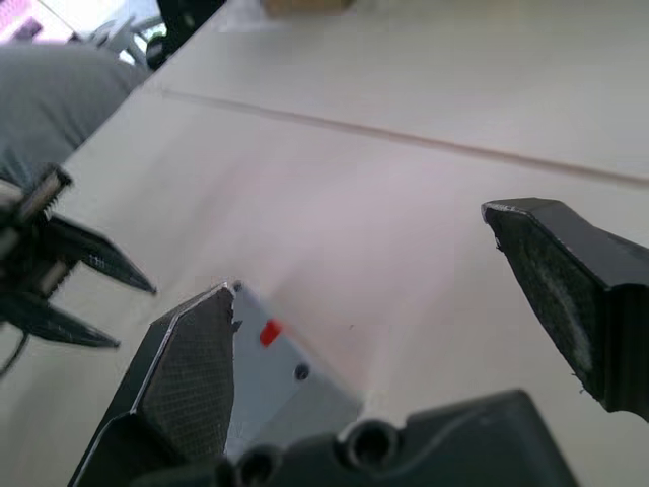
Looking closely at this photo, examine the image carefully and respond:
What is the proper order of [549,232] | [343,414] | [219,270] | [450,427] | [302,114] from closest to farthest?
[450,427] < [549,232] < [343,414] < [219,270] < [302,114]

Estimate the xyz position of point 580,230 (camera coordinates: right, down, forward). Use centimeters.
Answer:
(4.5, -0.2, 7.0)

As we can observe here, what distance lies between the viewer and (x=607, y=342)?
0.205ft

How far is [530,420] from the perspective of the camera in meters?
0.045

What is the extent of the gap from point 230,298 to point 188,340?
0.083ft

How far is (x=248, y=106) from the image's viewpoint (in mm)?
379

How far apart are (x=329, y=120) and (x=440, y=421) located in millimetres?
295

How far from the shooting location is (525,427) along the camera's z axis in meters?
0.044

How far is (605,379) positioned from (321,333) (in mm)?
141

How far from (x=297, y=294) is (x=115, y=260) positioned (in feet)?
0.319

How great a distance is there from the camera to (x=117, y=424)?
61 millimetres

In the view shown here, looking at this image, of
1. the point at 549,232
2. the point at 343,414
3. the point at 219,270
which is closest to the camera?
the point at 549,232

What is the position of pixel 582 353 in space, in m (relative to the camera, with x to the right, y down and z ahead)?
(0.045, 0.020, 0.069)

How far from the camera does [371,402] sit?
0.554ft

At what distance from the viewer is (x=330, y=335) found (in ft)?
0.636

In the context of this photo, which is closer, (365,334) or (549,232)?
(549,232)

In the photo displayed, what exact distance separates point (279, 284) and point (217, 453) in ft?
0.487

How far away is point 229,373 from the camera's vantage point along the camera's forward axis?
88 millimetres

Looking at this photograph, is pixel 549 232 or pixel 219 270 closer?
pixel 549 232

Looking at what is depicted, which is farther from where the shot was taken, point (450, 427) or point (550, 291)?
point (550, 291)

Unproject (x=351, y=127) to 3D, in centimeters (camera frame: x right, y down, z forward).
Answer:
(2.0, -8.5, 30.3)

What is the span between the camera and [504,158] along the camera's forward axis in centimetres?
24.1

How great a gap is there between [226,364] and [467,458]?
0.059 meters
